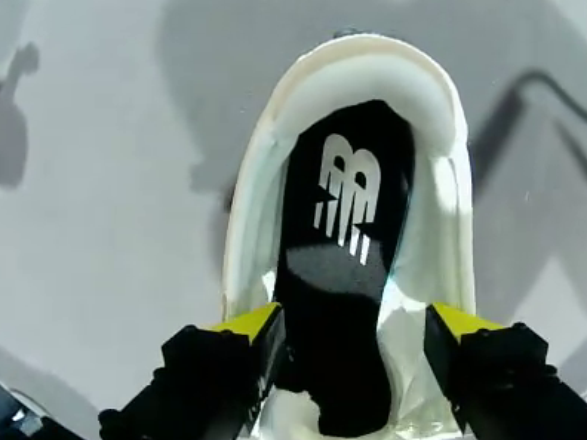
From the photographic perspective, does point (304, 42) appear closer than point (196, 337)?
No

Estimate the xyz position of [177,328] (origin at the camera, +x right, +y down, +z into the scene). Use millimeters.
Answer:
(-90, 81, 216)

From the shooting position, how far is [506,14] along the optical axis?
0.141m

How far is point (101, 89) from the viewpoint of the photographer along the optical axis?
7.10 inches

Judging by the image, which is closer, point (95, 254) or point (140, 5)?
point (140, 5)

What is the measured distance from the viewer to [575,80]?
14.4cm

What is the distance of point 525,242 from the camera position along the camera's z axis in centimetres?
17.7

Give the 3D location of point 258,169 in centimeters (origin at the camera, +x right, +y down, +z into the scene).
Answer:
(-1.1, -1.6, 9.9)

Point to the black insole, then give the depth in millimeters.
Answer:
(346,224), 137 millimeters

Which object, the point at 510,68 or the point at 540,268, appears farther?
the point at 540,268

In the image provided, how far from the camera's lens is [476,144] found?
16.6 centimetres

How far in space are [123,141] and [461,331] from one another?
0.703 feet

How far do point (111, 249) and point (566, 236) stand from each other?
344 millimetres

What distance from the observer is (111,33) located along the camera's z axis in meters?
0.170

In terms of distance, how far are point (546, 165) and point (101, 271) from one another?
0.338 m

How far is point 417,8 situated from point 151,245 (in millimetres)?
231

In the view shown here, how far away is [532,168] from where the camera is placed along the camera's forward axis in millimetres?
165

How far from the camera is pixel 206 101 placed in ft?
0.578
